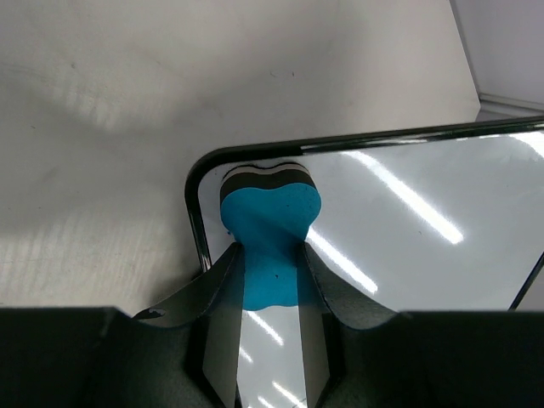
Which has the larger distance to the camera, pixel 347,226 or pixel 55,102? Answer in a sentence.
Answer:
Looking at pixel 347,226 and pixel 55,102, the one further back is pixel 347,226.
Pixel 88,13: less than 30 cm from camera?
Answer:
yes
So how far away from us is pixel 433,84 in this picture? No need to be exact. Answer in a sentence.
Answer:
Pixel 433,84 appears at a camera distance of 39 cm.
